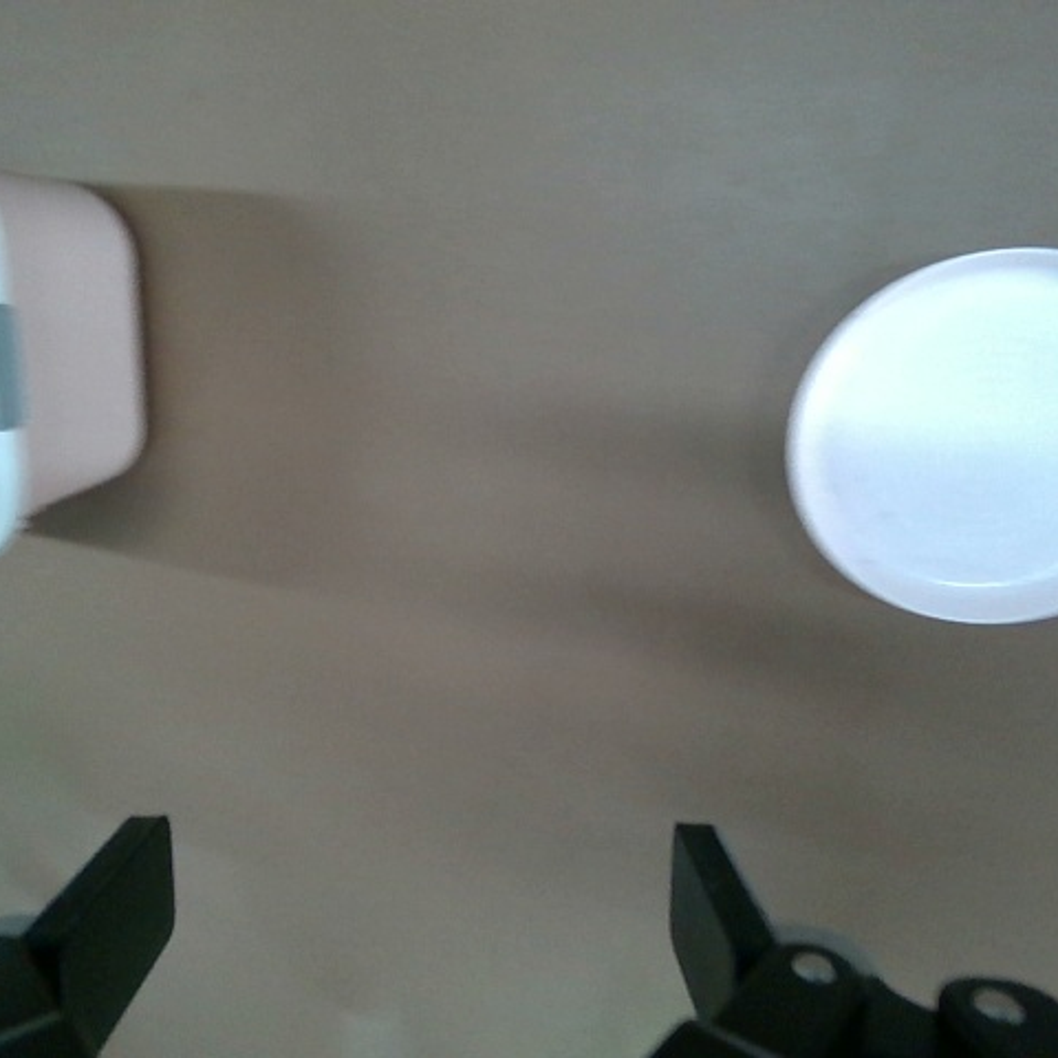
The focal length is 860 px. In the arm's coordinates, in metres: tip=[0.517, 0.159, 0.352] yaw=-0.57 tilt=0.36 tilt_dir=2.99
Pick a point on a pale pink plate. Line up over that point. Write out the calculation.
Pale pink plate: pixel (990, 433)
Spot straight below the gripper: (661, 483)
Offset right in the picture ~ 0.161 m
Offset up in the picture ~ 0.036 m
Picture right, in the arm's axes = (cos(yaw), sin(yaw)) = (cos(-0.57), sin(-0.57)) = (0.842, -0.540)
Picture up, in the arm's axes = (-sin(yaw), cos(yaw)) = (0.540, 0.842)
Move = offset right * picture right + offset up * picture up = 0.161 * (0.842, -0.540) + 0.036 * (0.540, 0.842) = (0.155, -0.057) m
Target = tip + move = (0.517, 0.159) + (0.155, -0.057) = (0.672, 0.102) m
Distance to move = sqrt(0.155**2 + (-0.057)**2) = 0.165 m
Lined up before the move (within 0.02 m)? 0.165 >= 0.02, so no
